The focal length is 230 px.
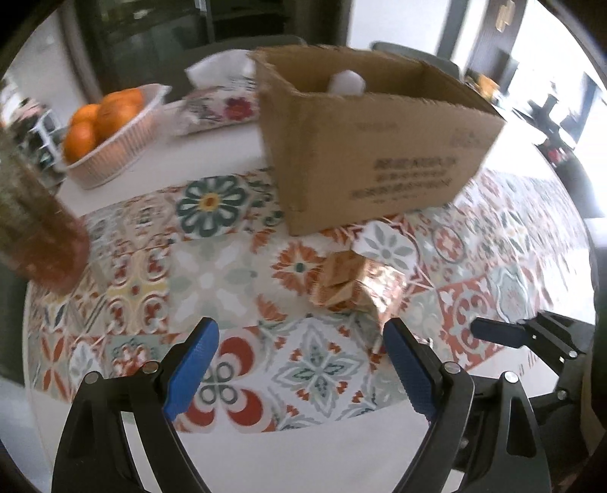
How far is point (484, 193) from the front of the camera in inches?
11.59

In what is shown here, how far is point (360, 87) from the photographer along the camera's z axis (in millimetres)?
205

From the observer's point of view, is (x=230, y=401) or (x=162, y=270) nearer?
(x=230, y=401)

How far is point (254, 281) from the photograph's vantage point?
222 millimetres

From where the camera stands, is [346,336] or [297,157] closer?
[297,157]

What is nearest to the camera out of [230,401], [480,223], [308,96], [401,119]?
[308,96]

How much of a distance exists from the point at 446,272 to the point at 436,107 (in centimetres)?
18.1

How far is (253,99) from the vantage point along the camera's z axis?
29.4cm

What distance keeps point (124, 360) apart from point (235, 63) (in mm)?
438

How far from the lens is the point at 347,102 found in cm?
11.1

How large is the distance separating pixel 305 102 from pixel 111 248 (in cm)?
28.8

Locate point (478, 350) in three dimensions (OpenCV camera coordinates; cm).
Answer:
(20.0, 10.4, 19.1)

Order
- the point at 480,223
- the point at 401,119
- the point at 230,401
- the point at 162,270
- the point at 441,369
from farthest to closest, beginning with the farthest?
1. the point at 480,223
2. the point at 162,270
3. the point at 230,401
4. the point at 401,119
5. the point at 441,369

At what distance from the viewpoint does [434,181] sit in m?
0.21

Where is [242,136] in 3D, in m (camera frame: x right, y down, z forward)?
(-0.089, -0.188, 0.318)

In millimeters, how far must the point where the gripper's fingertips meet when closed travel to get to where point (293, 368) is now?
85

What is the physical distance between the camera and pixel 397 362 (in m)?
0.09

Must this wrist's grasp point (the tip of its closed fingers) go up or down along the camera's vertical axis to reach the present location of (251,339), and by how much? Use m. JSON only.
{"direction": "down", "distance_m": 0.038}

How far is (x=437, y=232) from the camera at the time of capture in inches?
9.98

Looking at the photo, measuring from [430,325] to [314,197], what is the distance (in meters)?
0.17

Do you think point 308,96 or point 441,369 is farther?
point 308,96

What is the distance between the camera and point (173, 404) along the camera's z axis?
59 millimetres

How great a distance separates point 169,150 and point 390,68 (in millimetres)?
350

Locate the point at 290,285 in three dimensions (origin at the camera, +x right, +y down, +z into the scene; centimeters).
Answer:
(-1.0, 2.6, 22.1)

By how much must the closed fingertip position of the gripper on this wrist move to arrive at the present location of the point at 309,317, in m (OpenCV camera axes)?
(0.008, 0.020, 0.078)

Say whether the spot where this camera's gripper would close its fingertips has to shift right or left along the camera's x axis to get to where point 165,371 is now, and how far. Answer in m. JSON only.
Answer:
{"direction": "left", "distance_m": 0.050}

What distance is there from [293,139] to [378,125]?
5.8cm
